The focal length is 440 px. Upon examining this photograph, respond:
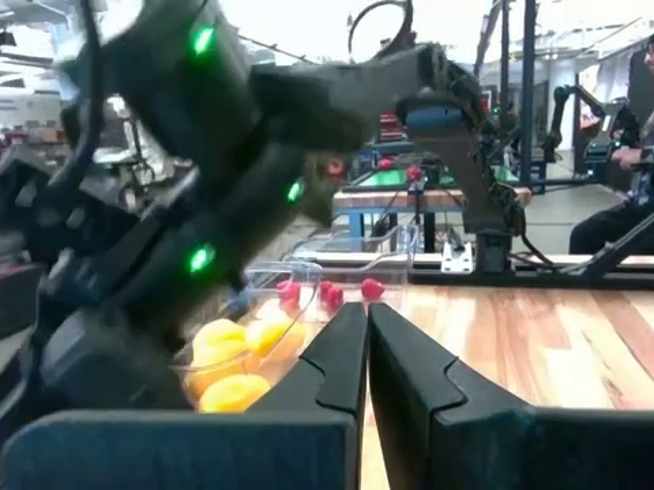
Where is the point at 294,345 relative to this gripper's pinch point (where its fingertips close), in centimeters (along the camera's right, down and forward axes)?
(-4.7, 9.4, 39.2)

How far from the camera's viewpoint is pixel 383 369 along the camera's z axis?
0.274ft

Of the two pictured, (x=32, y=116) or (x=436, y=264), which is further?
(x=32, y=116)

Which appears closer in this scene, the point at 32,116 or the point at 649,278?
the point at 649,278

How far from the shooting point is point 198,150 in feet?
0.658

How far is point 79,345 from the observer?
0.142m

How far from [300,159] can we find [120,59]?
3.80 inches

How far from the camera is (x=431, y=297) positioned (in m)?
0.664

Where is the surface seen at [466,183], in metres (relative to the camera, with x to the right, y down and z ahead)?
(0.186, -0.082, 0.586)

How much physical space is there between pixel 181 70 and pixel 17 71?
5.296m

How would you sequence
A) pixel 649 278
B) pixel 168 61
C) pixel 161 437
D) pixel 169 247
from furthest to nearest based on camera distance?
1. pixel 649 278
2. pixel 169 247
3. pixel 168 61
4. pixel 161 437

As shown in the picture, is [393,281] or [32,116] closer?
[393,281]

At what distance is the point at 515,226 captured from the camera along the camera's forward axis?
67.2 centimetres

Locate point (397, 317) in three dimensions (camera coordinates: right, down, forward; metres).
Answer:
(0.015, 0.016, 0.095)

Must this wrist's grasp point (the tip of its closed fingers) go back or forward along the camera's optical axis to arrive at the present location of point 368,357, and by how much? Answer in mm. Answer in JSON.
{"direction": "back", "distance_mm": 23}

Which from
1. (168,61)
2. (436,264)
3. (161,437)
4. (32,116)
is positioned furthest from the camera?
(32,116)

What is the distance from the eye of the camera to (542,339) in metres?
0.511

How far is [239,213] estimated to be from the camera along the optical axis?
21.5 cm

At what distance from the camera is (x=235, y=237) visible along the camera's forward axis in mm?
216

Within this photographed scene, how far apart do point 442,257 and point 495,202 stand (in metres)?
0.189

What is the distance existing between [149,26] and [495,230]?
61.4 cm

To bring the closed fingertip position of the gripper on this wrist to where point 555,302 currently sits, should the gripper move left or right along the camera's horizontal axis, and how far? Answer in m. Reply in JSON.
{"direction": "right", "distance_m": 0.305}

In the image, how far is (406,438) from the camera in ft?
0.232

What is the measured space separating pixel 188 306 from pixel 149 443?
18.7 centimetres

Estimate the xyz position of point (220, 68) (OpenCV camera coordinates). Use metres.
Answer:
(-0.046, -0.076, 0.191)

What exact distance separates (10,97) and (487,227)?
5017 mm

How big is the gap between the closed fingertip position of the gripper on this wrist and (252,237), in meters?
0.125
